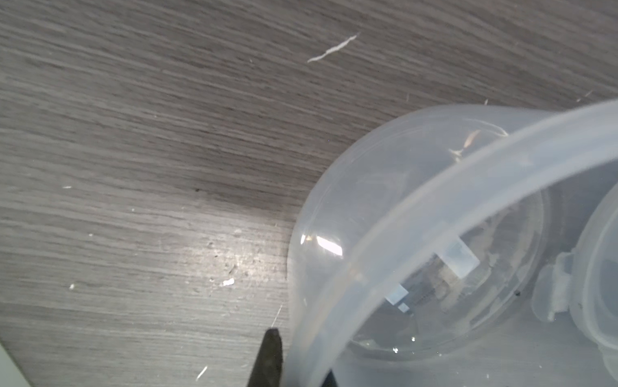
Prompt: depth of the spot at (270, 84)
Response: 0.115m

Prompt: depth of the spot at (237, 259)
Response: 0.135m

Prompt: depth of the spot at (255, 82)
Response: 0.114m

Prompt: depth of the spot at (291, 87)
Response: 0.118m

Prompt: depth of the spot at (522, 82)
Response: 0.145m

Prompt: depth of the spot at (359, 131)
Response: 0.131m

